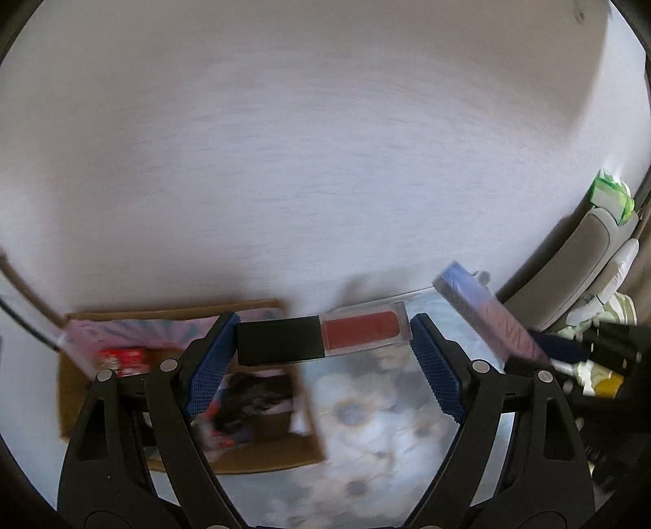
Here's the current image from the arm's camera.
Operator: How far does the camera sit from the floral cloth at pixel 378,438? (in cm) Digits only. (Use "unknown" if it's out of view.)
Robot: 29.7
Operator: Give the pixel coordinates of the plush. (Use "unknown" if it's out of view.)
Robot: unknown
Operator: Depth reading at the spot at pixel 347,443? (in cm) Digits only.
Robot: 29.1
Operator: Can you see whether the lip gloss tube or the spot at pixel 464,333 is farther from the camera? (Use "unknown" if it's out of view.)
Robot: spot at pixel 464,333
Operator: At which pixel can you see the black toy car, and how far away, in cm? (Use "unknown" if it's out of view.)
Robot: unknown
